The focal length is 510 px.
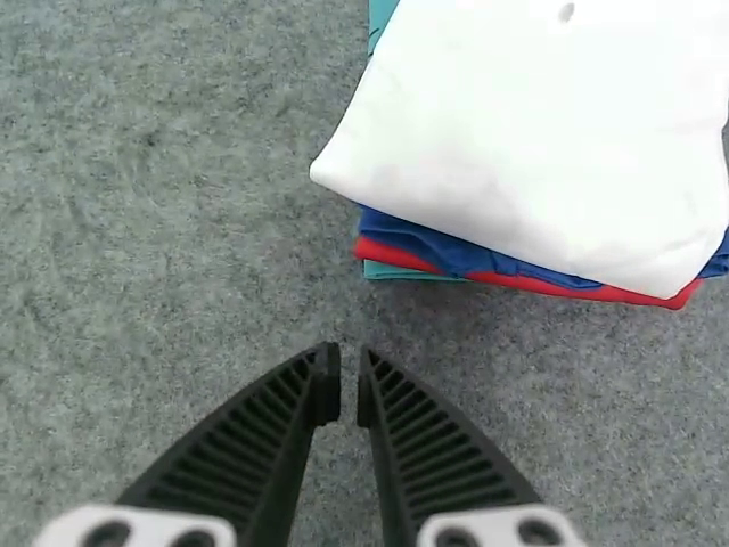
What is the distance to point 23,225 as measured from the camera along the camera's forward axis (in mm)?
236

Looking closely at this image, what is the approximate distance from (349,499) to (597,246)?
0.135m

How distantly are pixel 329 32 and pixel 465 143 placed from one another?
5.81 inches

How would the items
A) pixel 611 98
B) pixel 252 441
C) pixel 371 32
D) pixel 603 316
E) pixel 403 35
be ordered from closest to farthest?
pixel 252 441 < pixel 611 98 < pixel 403 35 < pixel 603 316 < pixel 371 32

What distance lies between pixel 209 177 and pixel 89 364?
100 mm

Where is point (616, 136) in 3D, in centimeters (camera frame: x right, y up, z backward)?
(8.6, 4.9, -18.4)

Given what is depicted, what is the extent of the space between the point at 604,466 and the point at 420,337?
9.3cm

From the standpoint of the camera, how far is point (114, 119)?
0.260 m

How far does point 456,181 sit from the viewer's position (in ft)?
0.604

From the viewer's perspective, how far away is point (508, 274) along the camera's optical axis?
0.209 m

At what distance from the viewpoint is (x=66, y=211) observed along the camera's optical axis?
0.240 metres

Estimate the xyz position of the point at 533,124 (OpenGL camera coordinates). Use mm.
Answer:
(58, 55, -188)

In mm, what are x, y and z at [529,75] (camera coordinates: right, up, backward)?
(58, 76, -197)

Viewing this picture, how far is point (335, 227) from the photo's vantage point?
247 millimetres

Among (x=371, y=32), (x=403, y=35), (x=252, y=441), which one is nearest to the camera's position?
(x=252, y=441)

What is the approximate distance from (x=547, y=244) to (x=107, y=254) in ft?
0.622

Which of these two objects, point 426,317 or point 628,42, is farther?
point 426,317

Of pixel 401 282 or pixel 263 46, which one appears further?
pixel 263 46

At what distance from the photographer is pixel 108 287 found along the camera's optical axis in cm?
22.8

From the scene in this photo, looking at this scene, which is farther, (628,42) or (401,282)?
(401,282)

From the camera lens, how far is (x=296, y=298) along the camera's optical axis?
0.766 feet

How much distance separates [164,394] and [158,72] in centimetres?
16.9

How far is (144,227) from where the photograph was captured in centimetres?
24.0
